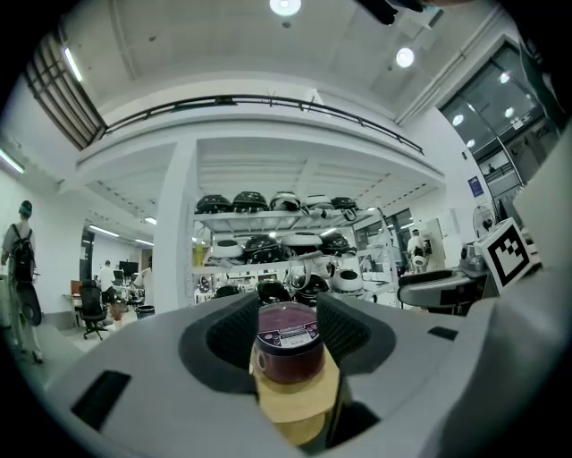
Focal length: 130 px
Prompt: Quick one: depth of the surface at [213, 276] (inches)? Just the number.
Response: 53.8

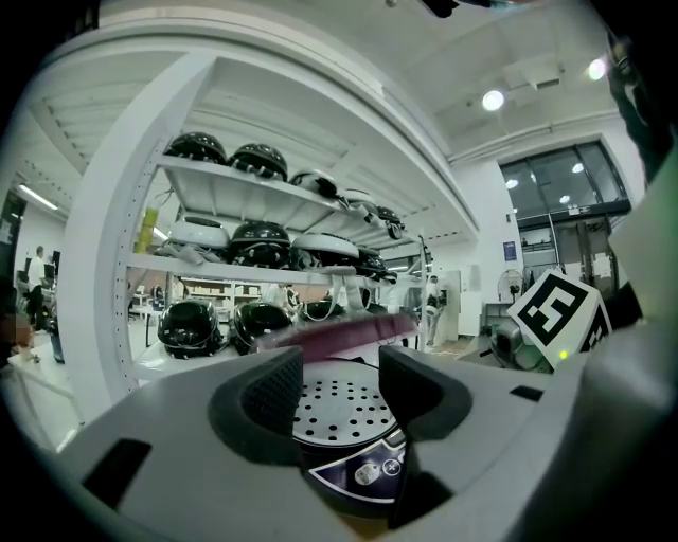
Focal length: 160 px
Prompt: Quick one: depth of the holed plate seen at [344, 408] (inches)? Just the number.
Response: 9.3

